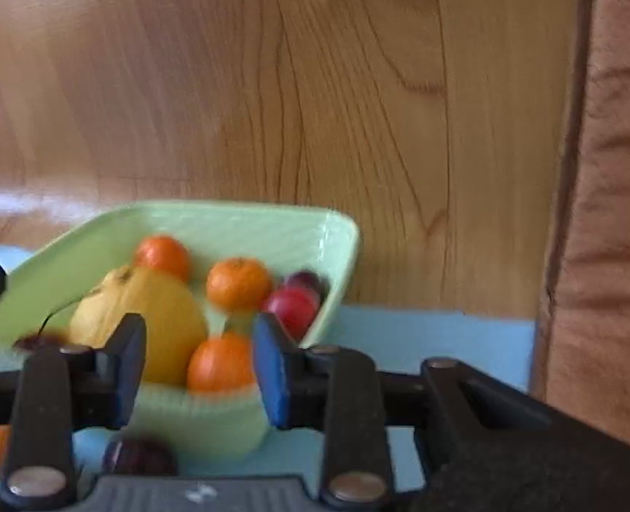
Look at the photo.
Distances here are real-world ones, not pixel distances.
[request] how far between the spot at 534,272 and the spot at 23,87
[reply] 15.0 inches.
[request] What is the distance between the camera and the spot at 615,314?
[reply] 10.1 inches.
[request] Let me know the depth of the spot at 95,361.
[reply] 3.8 inches.
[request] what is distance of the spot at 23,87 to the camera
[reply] 14.1 inches.
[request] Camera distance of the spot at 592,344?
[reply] 9.6 inches.
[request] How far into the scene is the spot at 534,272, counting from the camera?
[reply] 11.7 inches.
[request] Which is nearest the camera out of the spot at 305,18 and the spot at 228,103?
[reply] The spot at 305,18.
